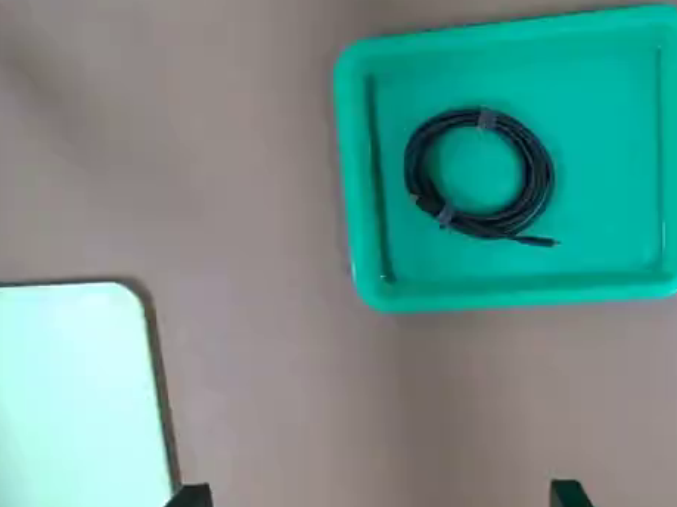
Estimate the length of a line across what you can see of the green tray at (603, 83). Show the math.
True span ≈ 26.7 cm
Edge pixels: (514, 23), (532, 304)
Span in the image = √((532 − 514)² + (304 − 23)²) = 282 px
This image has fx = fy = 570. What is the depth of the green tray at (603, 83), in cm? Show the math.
Depth = focal length × true span / span in the image = 570 × 26.7 / 282 = 54.0 cm
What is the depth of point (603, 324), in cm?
58.5
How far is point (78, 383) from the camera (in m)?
0.671
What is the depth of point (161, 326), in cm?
65.0
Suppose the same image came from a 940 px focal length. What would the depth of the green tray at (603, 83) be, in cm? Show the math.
Depth = focal length × true span / span in the image = 940 × 26.7 / 282 = 89.0 cm
